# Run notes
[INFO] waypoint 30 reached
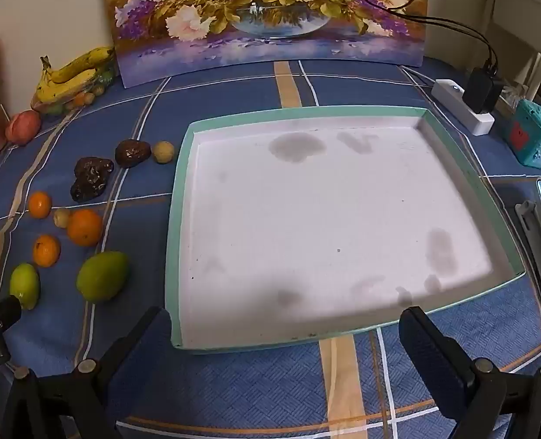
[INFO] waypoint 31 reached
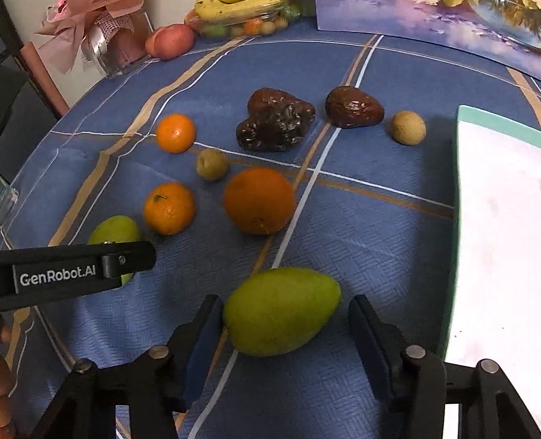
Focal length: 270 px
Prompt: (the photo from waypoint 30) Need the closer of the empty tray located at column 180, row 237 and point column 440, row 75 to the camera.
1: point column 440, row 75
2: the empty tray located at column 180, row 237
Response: 2

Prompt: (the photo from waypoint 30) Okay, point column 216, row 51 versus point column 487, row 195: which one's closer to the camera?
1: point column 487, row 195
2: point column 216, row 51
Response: 1

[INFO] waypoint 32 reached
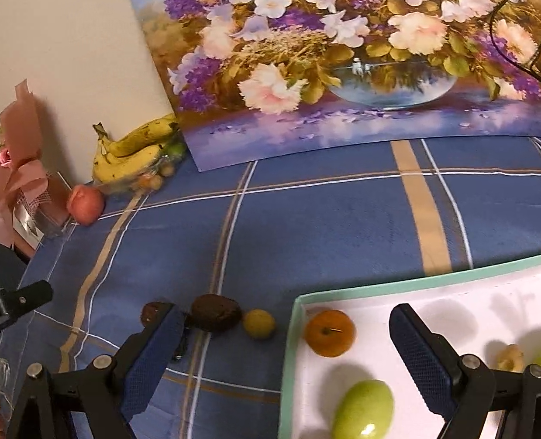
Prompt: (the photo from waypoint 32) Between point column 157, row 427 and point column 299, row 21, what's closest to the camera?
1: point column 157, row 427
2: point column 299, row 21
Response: 1

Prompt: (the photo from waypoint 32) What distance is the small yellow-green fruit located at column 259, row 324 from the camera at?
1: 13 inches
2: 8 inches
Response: 2

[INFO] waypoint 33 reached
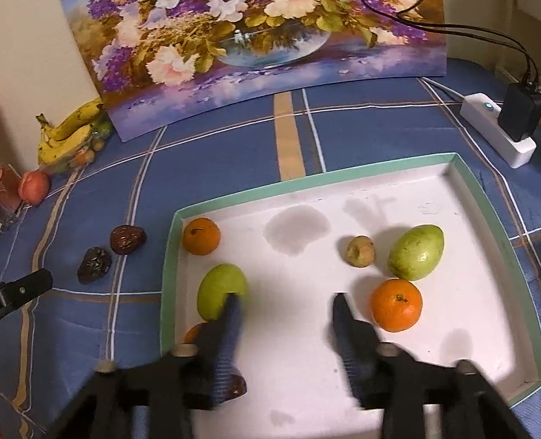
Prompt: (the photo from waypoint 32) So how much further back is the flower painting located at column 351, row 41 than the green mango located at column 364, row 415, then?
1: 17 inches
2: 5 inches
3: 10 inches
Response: 2

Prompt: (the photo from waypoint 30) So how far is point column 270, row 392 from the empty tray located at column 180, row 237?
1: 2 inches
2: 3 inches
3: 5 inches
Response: 3

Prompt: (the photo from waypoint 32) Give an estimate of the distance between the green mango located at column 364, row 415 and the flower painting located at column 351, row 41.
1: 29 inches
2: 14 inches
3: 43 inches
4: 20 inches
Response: 2

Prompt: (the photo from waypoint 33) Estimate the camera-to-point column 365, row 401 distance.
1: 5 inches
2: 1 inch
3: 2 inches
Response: 3

